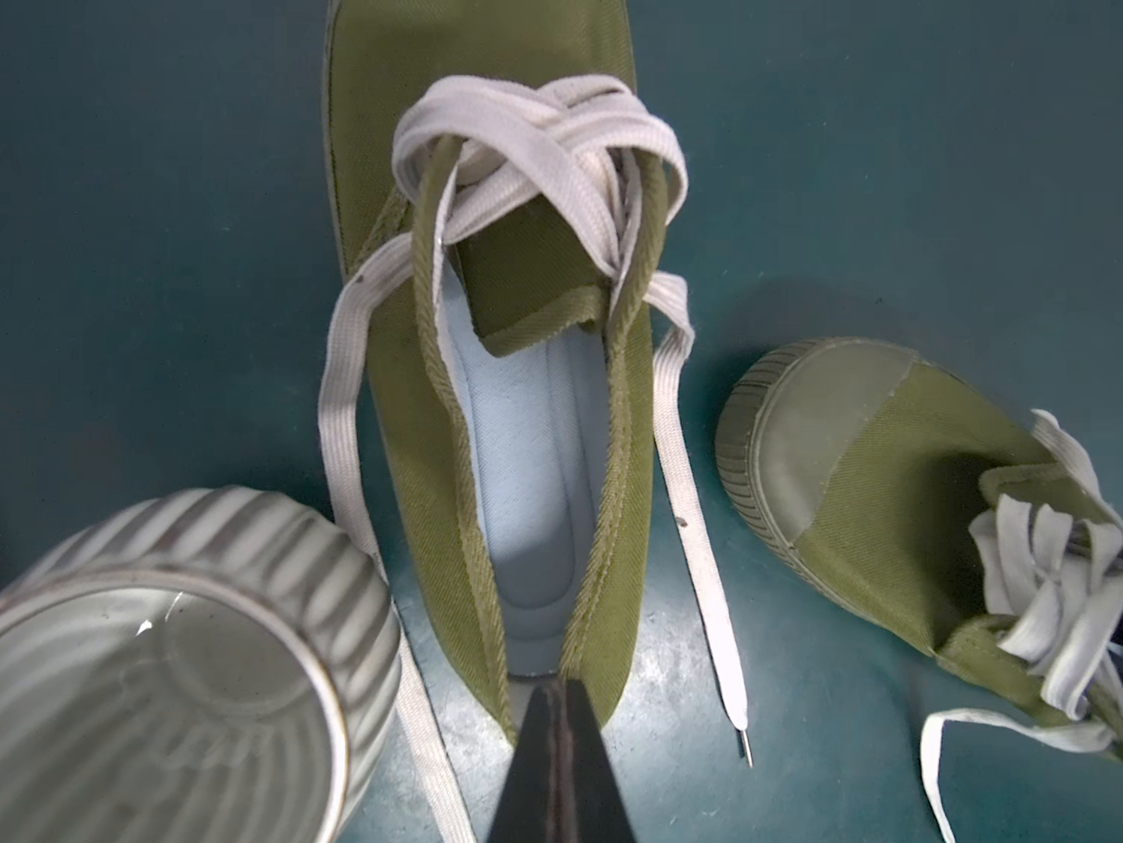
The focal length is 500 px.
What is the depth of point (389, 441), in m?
0.146
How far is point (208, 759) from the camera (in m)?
0.155
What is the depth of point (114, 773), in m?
0.138
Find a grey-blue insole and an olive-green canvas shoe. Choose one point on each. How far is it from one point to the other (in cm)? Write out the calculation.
Grey-blue insole: at (529, 395), depth ≈ 18.2 cm
Olive-green canvas shoe: at (940, 517), depth ≈ 19.0 cm
Offset across the image ≈ 16.0 cm
Depth offset = 19.0 - 18.2 = 0.8 cm
Distance = √(offset across the image² + depth offset²) = √(16.0² + 0.8²) = 16.0 cm
